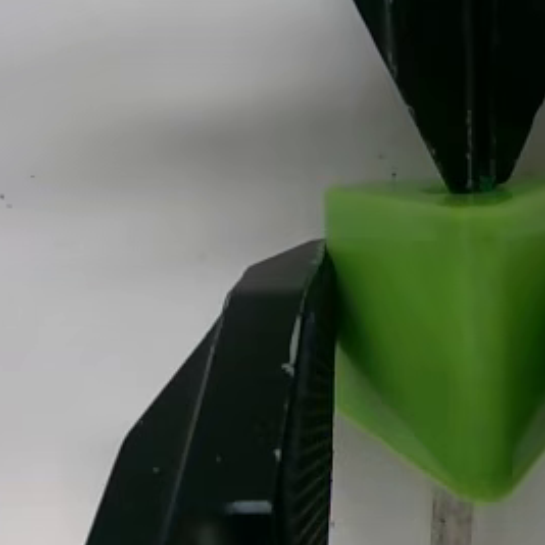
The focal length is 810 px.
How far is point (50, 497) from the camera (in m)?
0.104
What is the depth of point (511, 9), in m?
0.078
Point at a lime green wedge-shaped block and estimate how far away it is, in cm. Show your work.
Position in the image: (460, 360)
Opposite edges: (456, 196), (466, 496)
Apparent size = √((466 - 456)² + (496 - 196)²) = 300 px
True size ≈ 3.0 cm
Depth = focal length · true size / apparent size = 810 · 3.0 / 300 = 8.1 cm
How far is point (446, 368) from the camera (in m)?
0.080
